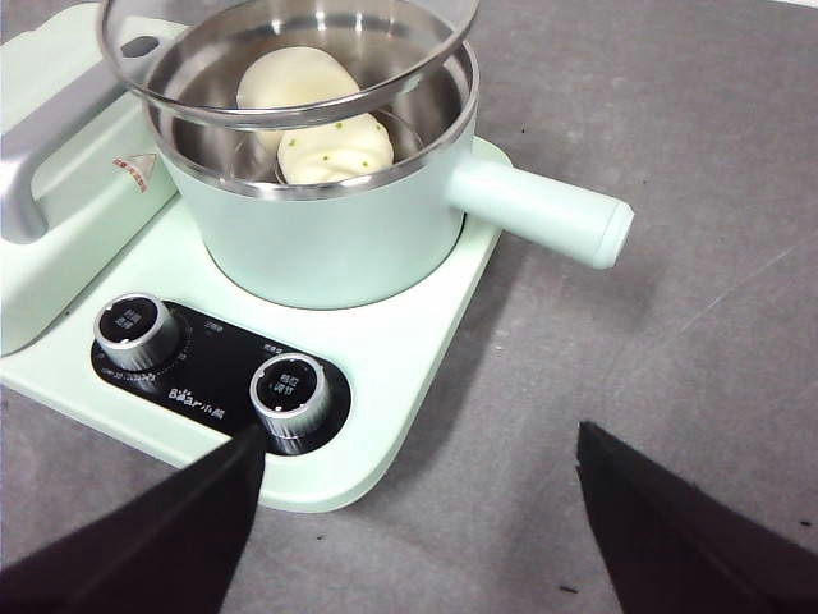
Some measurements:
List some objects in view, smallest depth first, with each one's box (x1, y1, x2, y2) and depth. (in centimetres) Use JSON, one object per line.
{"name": "light green pot", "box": [148, 45, 633, 310], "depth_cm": 26.3}
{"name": "glass pot lid", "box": [98, 0, 479, 130], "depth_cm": 29.5}

